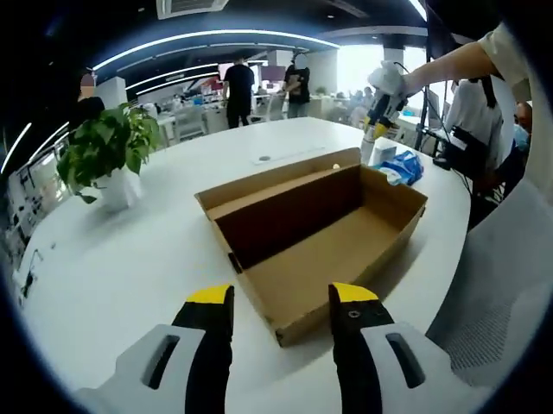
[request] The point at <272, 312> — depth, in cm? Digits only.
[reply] 19.7
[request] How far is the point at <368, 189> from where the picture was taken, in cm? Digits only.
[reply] 33.6
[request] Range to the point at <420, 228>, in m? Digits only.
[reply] 0.298
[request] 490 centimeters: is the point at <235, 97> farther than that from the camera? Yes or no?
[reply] no
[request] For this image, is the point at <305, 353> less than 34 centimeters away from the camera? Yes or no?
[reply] yes
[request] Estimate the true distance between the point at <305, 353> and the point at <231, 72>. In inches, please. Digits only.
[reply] 117.7
